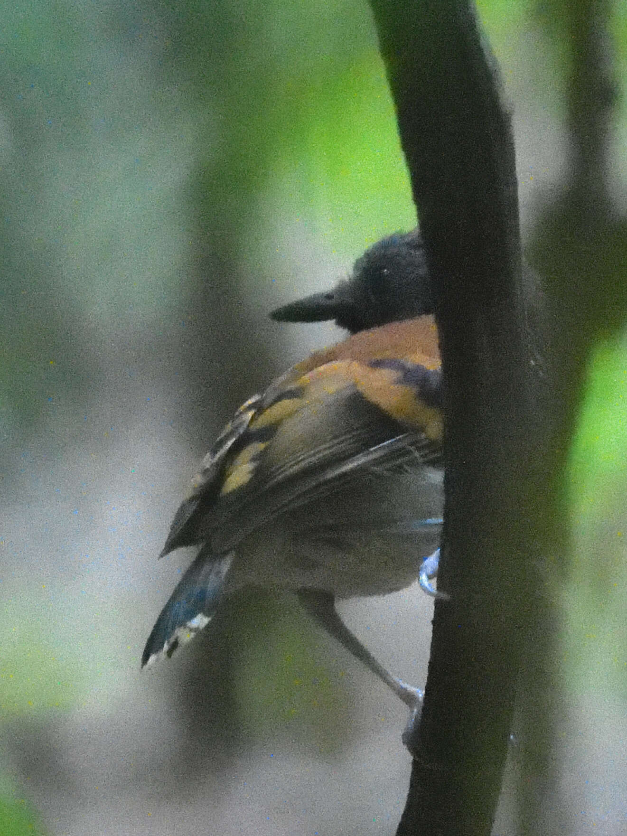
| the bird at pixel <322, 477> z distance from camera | 26.2 cm |
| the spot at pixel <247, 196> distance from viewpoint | 23.9 cm |
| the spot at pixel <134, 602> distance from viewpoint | 25.8 cm |
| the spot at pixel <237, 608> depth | 26.4 cm |
